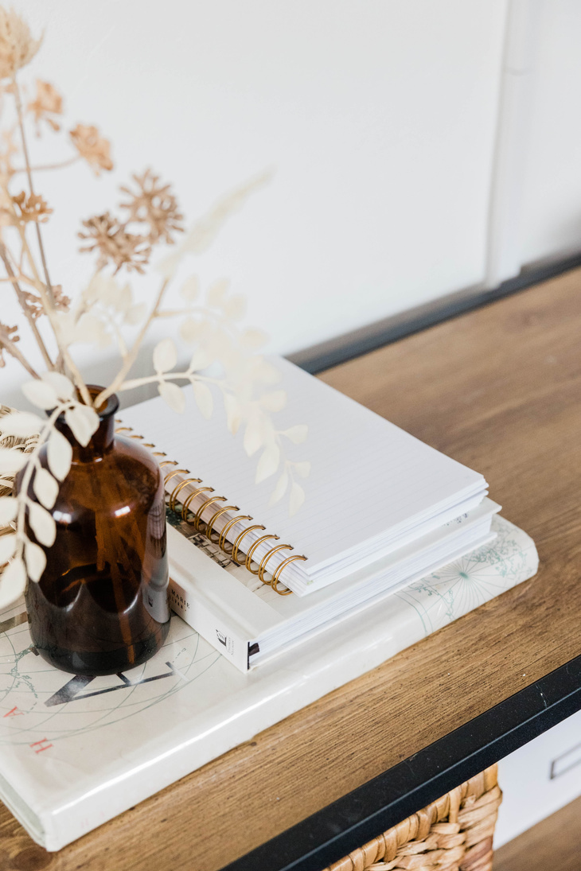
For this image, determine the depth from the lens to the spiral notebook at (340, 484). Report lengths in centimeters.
The spiral notebook at (340, 484) sits about 73.5 cm away.
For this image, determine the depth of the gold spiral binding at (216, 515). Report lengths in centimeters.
The gold spiral binding at (216, 515) sits about 71.3 cm away.
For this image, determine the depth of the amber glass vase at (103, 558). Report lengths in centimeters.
The amber glass vase at (103, 558) sits about 62.8 cm away.
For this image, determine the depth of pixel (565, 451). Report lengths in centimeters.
Pixel (565, 451) sits about 86.8 cm away.
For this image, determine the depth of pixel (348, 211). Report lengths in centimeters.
Pixel (348, 211) sits about 96.4 cm away.
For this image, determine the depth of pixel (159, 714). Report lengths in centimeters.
Pixel (159, 714) sits about 64.6 cm away.
